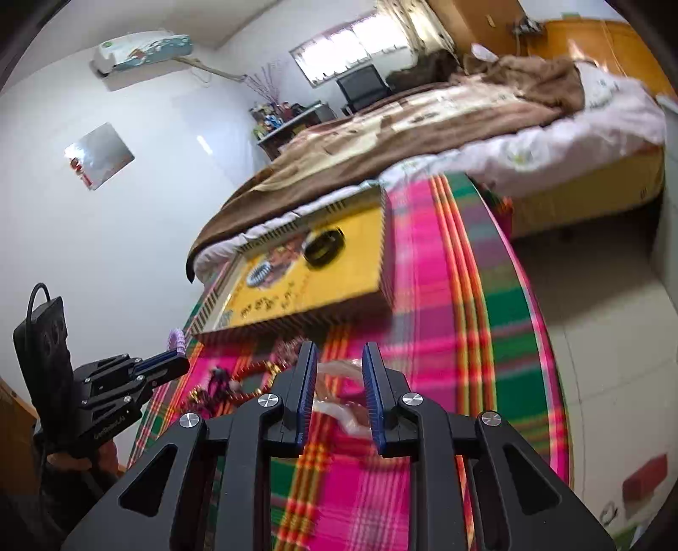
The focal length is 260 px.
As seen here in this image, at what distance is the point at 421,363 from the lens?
0.645 ft

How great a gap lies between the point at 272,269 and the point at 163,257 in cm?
133.2

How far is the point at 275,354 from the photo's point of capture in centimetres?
29.3

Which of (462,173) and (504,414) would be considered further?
(462,173)

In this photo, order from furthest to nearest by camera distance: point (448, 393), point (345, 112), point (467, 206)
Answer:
point (345, 112) > point (467, 206) > point (448, 393)

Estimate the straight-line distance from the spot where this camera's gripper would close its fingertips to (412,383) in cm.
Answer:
9.2

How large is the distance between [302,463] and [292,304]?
0.661ft

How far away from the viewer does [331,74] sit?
207.1 cm

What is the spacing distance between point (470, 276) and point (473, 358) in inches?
3.41

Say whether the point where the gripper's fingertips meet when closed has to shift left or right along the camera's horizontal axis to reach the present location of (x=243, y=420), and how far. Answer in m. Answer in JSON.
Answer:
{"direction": "left", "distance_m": 0.029}

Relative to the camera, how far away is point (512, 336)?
0.166m

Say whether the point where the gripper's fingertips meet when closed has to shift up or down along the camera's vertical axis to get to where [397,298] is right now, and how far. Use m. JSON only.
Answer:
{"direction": "up", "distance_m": 0.023}

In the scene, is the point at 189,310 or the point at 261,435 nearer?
the point at 261,435

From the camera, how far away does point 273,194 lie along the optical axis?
0.947 metres

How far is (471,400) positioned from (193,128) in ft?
7.806

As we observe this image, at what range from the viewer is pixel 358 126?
1.098 meters

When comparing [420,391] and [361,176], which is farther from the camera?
[361,176]

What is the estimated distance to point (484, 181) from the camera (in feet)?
1.550

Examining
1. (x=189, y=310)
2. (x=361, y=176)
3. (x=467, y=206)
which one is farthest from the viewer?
(x=189, y=310)

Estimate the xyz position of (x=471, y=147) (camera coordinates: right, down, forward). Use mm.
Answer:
(319, -324, 495)

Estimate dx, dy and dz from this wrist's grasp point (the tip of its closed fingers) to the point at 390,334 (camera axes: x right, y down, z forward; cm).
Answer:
(4.8, 0.9, 10.3)

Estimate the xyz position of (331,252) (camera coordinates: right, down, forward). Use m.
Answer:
(-0.008, -0.044, 0.356)

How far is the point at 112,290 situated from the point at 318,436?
4.808 feet

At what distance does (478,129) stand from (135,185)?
1.799 m

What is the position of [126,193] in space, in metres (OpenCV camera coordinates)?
(-1.290, -0.561, 1.135)

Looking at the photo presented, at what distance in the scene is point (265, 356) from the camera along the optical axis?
29.9 cm

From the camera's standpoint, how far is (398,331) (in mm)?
230
